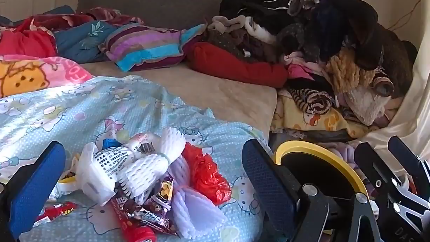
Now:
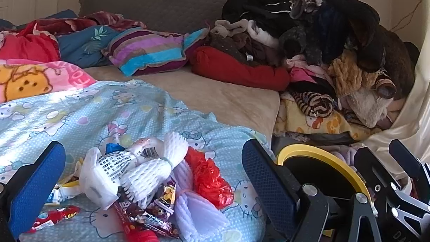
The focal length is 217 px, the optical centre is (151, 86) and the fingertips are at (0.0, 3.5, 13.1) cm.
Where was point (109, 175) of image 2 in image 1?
[106, 170]
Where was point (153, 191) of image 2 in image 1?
[150, 187]
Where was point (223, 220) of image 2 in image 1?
[221, 216]
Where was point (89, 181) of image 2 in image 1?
[85, 177]
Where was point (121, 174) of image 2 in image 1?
[118, 169]
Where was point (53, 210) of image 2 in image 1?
[50, 207]
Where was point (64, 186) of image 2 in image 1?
[60, 182]
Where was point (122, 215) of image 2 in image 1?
[119, 211]
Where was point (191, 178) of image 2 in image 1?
[188, 174]
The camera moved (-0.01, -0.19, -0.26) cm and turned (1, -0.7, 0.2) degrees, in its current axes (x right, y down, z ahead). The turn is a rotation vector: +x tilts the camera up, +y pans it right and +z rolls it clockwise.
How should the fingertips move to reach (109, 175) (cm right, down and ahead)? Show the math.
Same point in image 1: (106, 170)
Lens distortion: small
Without the rotation = (106, 170) rotated by (-1, 0.7, -0.2) degrees = (109, 174)
Disparity in y = 174 - 175 = -1 px, too small to triangulate
Depth ≈ 26.1 cm
Right of the camera ≈ -5.4 cm
Down from the camera ≈ 11.6 cm
From the fingertips = (right, down, depth) - fingertips = (-5.4, 11.6, 26.1) - (0.0, 3.5, 13.1) = (-5.4, 8.1, 13.0) cm
Between the fingers? no
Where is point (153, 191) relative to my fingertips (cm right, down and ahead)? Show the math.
Same point in image 1: (150, 187)
Lens distortion: too large to triangulate
Depth ≈ 26.6 cm
Right of the camera ≈ 0.3 cm
Down from the camera ≈ 14.2 cm
From the fingertips = (right, down, depth) - fingertips = (0.3, 14.2, 26.6) - (0.0, 3.5, 13.1) = (0.3, 10.7, 13.5) cm
Between the fingers? no
